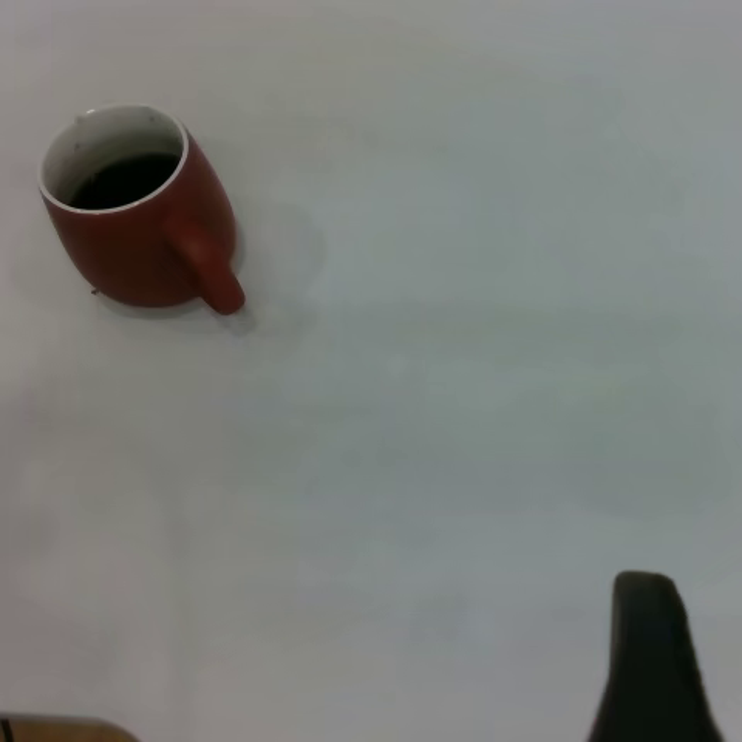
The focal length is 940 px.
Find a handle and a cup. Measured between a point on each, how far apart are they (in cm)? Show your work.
Handle: pixel (190, 240), depth ≈ 48.3 cm
Cup: pixel (156, 248), depth ≈ 48.4 cm
Offset in the image plane ≈ 1.8 cm
Depth offset = 48.4 - 48.3 = 0.1 cm
Total distance = √(offset in the image plane² + depth offset²) = √(1.8² + 0.1²) = 1.8 cm
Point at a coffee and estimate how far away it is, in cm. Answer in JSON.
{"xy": [121, 184], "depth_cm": 49.0}
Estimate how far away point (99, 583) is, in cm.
47.6
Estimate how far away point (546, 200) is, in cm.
59.5
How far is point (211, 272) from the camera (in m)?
0.495
